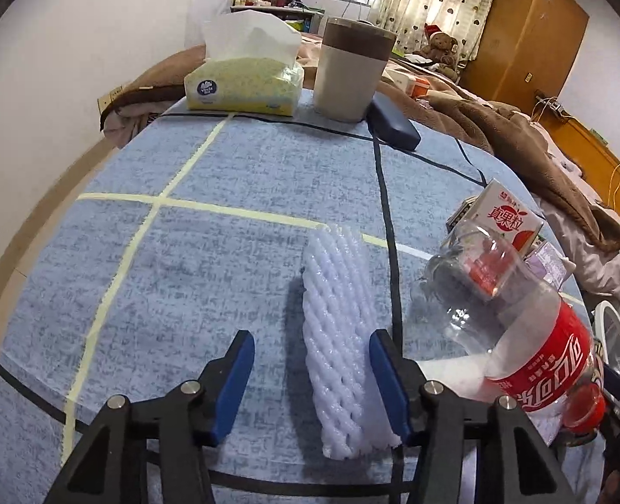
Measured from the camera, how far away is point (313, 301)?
0.131m

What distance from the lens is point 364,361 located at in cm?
11.5

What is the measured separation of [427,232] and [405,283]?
6.0 cm

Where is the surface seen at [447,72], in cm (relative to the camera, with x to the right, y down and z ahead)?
(121.1, -162.7, 173.0)

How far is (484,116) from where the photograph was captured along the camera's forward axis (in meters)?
0.544

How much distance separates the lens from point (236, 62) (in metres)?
0.240

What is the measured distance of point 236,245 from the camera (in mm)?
153

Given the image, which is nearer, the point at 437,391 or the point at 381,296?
the point at 437,391

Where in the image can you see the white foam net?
(342, 350)

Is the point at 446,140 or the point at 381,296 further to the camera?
the point at 446,140

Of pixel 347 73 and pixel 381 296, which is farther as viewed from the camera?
pixel 347 73

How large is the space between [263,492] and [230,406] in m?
0.052

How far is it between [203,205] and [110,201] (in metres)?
0.079

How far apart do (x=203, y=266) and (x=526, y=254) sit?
20.2 cm

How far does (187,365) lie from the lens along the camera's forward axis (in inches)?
4.17

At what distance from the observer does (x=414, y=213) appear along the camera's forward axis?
20.8cm

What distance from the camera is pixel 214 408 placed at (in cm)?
6.4

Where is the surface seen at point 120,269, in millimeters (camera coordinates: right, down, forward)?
(-111, 8, 127)
